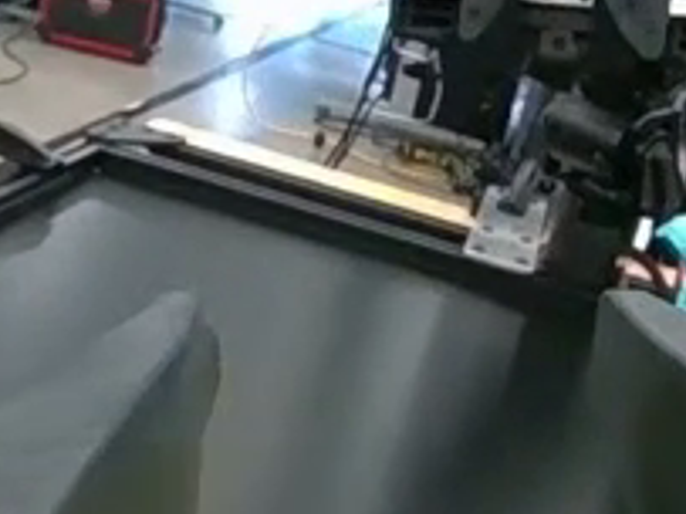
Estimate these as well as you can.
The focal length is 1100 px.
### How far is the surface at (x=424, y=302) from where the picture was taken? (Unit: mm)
712

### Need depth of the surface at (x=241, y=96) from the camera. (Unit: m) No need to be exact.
4.29

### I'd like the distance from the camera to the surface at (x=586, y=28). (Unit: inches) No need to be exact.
23

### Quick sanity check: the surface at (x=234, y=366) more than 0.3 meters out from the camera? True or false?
true

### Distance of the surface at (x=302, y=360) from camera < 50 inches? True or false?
true

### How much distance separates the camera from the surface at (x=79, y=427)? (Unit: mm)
76

